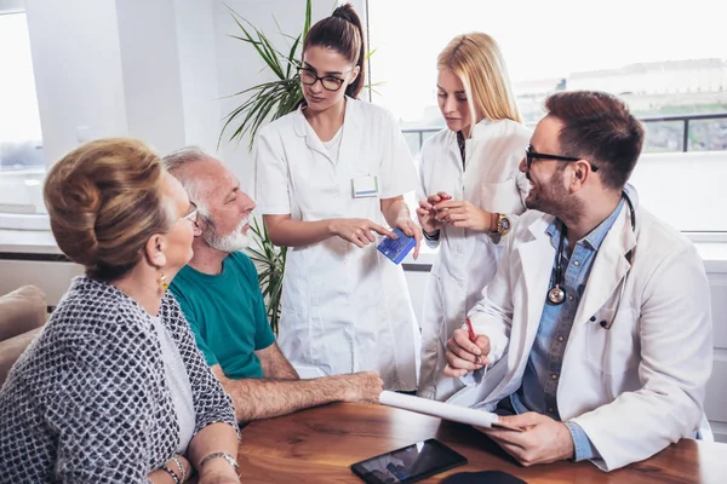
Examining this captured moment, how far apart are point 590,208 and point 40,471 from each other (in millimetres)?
1395

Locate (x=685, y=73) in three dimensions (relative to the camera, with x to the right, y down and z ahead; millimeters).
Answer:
(1628, -855, 3219)

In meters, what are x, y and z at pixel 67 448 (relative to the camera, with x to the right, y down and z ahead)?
(-0.50, 0.35, 1.08)

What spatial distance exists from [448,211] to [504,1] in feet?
5.72

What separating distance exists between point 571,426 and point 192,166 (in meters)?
1.24

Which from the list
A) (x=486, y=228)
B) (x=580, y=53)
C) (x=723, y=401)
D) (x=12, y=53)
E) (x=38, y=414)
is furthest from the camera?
(x=12, y=53)

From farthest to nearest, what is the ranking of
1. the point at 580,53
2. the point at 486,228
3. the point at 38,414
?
the point at 580,53, the point at 486,228, the point at 38,414

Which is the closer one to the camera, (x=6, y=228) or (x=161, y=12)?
(x=161, y=12)

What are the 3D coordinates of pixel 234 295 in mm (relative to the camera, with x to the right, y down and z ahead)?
(-386, 161, 1902)

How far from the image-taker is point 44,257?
3.97 m

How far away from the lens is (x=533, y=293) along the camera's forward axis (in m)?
1.74

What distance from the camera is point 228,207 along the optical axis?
6.19ft

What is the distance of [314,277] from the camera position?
2426 mm

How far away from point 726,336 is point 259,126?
248cm

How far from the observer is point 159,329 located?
1.39 m

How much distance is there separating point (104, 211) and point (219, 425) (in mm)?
567

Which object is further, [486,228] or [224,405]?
[486,228]

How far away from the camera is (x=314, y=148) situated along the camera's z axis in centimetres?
241

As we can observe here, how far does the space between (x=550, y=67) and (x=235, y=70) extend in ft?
5.71

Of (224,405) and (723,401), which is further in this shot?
(723,401)

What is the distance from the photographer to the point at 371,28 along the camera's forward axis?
11.9 ft

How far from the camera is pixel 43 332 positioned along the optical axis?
1200mm

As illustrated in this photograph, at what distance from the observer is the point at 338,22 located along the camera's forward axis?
89.3 inches
